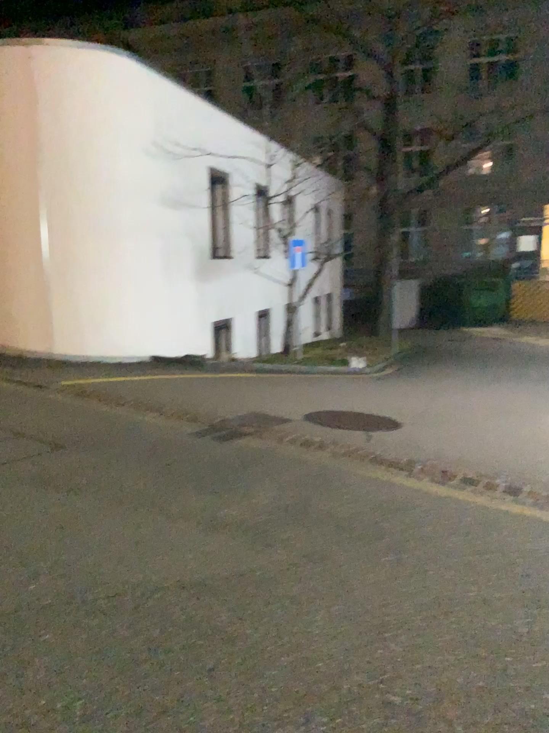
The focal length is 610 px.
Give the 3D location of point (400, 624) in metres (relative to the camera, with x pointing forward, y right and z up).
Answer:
(2.63, 0.55, -1.15)

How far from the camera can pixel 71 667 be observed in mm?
2293

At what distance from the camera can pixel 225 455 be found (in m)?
4.88

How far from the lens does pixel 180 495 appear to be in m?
4.01

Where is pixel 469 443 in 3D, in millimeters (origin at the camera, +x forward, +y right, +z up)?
(4969, 1595, -695)

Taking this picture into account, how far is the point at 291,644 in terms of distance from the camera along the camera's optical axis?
2.47 metres

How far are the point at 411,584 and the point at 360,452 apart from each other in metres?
2.05

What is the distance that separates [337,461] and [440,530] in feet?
4.33

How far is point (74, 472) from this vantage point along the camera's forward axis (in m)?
4.34

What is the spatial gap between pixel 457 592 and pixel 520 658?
48cm

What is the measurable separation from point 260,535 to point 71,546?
3.36ft

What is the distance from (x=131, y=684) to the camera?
2207 millimetres

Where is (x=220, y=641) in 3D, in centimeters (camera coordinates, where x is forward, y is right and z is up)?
(247, -22, -115)

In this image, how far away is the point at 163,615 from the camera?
2.64 metres

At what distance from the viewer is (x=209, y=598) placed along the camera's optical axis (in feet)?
9.15

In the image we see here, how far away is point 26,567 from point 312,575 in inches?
55.9

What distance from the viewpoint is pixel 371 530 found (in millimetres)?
3598
